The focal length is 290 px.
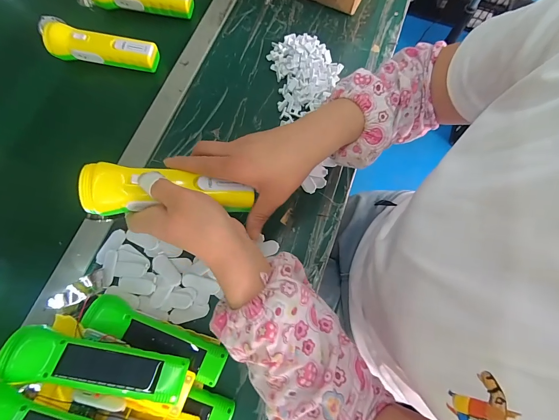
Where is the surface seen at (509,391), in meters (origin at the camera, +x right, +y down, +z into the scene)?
(0.133, 0.105, 0.166)

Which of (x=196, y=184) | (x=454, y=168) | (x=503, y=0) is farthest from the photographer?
(x=503, y=0)

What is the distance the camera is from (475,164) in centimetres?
23.7

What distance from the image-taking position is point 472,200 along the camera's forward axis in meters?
0.224

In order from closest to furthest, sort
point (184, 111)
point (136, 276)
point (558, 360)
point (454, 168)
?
point (558, 360) → point (454, 168) → point (136, 276) → point (184, 111)

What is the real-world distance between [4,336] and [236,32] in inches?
23.34

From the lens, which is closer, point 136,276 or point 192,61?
point 136,276

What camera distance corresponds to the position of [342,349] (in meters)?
0.290

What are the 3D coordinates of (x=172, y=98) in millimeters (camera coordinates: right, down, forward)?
(-174, -181, 463)

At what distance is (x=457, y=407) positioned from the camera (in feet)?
0.608

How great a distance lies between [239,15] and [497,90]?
0.444 m

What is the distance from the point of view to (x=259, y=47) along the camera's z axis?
0.497 metres

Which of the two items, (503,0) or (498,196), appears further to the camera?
(503,0)

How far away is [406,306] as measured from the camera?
25.8cm

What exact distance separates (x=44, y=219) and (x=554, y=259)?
59.3 centimetres

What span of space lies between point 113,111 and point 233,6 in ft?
0.951

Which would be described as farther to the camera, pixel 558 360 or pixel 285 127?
pixel 285 127

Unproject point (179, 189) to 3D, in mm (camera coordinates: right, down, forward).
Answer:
(-90, -19, 256)

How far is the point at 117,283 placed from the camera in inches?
14.60

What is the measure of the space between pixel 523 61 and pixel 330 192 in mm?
252

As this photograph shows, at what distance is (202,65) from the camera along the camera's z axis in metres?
0.483

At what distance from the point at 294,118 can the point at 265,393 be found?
372mm

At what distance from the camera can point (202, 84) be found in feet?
1.537
